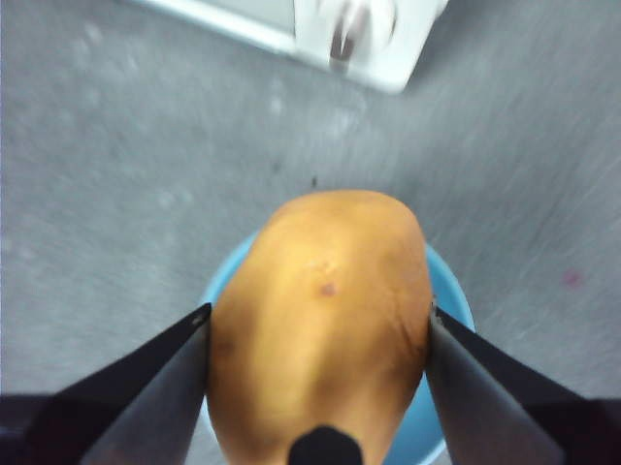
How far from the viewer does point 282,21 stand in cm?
23.0

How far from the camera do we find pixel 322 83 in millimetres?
273

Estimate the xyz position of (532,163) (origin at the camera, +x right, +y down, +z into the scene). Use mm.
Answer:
(129, -41, 265)

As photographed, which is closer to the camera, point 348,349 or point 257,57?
point 348,349

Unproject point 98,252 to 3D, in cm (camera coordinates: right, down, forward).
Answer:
(-12.5, 1.2, 24.9)

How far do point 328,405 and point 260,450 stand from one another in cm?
1.8

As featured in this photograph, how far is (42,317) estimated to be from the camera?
0.241m

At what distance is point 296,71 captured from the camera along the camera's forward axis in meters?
0.275

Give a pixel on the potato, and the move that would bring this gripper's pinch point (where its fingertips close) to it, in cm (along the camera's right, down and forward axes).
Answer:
[320,316], offset (0.1, -0.7, -3.7)

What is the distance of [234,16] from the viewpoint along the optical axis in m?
0.243

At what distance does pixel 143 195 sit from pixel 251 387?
19.1cm

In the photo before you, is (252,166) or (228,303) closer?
(228,303)

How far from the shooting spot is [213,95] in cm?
27.0

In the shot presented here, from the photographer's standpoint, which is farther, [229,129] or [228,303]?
[229,129]

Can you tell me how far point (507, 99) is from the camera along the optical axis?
273mm

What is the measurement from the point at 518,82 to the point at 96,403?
0.940ft

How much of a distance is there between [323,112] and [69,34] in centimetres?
16.8

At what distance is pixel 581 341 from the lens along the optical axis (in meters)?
0.244
